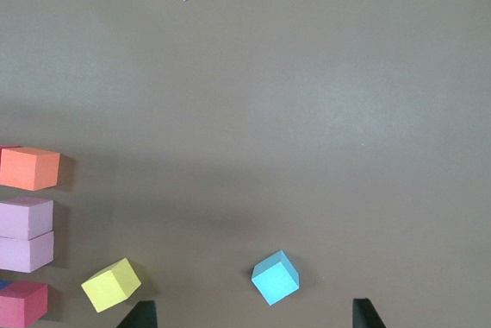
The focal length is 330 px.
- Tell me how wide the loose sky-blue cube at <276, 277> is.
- 7.4 cm.
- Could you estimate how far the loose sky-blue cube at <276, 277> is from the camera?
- 57.1 cm.
